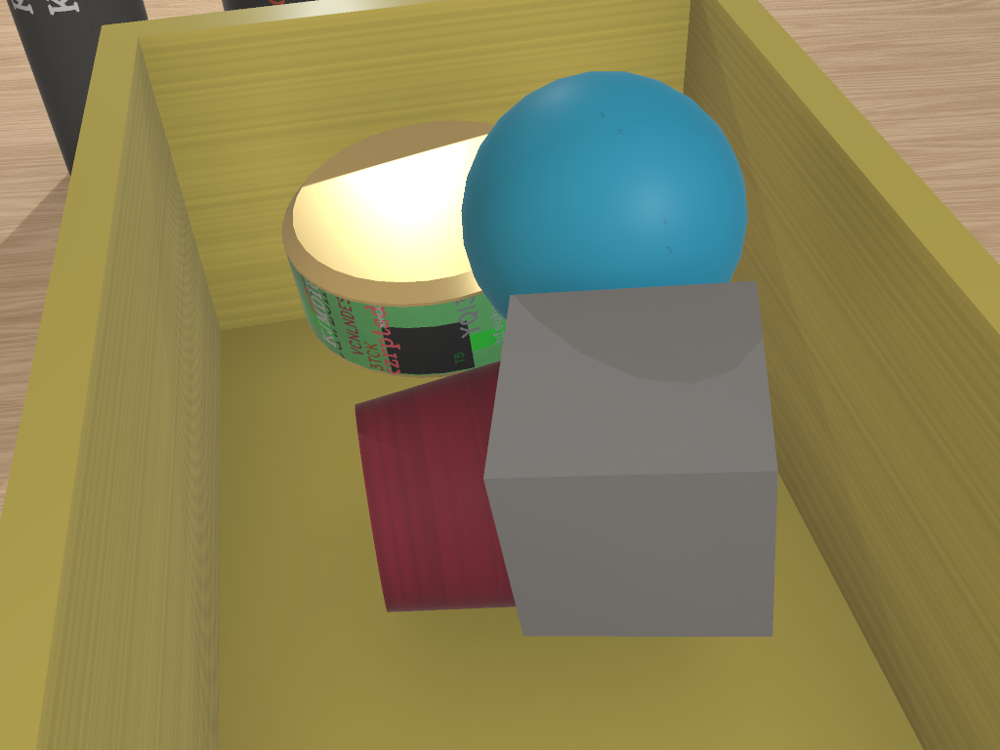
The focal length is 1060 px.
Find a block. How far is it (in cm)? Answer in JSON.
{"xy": [636, 463], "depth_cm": 18.4}
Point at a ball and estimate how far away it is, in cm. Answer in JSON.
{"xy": [603, 191], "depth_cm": 21.9}
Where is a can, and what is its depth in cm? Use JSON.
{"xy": [394, 254], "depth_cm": 28.4}
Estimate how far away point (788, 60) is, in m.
0.30
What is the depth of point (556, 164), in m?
0.22
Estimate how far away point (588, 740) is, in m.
0.28
